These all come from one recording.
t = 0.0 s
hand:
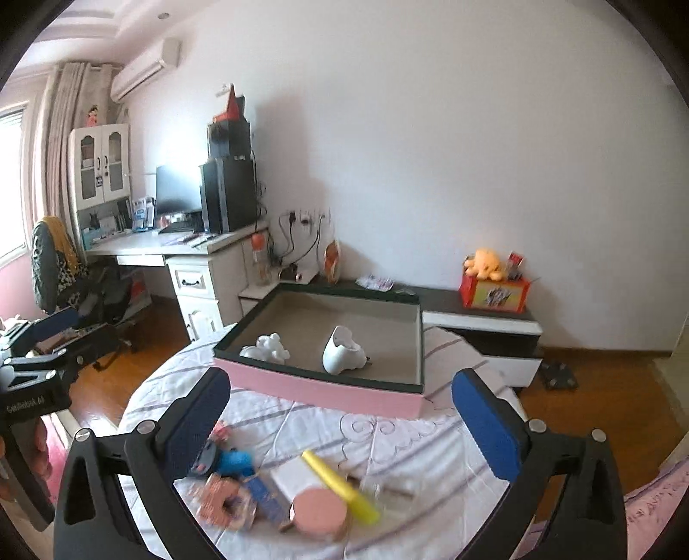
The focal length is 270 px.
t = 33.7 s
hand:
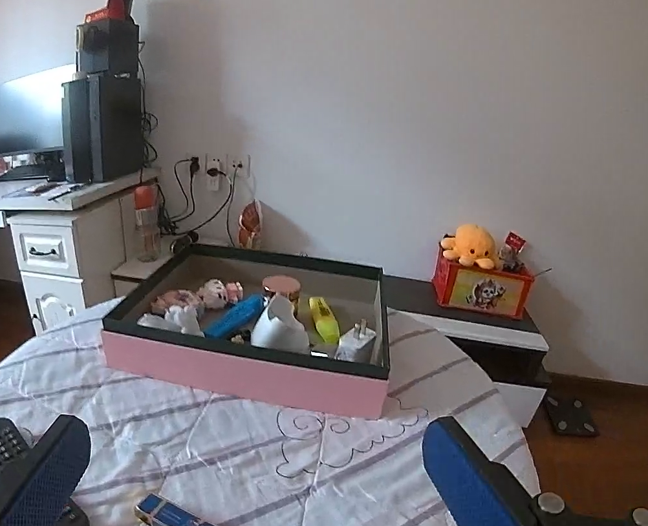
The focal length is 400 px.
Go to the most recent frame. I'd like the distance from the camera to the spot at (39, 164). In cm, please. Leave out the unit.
137.6
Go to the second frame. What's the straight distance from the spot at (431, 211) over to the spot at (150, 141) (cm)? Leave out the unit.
109.0
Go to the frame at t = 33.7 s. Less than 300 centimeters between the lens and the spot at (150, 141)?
Yep
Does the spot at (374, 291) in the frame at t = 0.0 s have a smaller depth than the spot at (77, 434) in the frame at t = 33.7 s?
Nope
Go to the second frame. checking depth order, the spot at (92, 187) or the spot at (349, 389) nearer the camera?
spot at (349, 389)
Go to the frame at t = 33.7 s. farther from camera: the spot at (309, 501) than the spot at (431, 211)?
Nope
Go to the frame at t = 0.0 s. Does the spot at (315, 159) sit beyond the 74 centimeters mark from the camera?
Yep
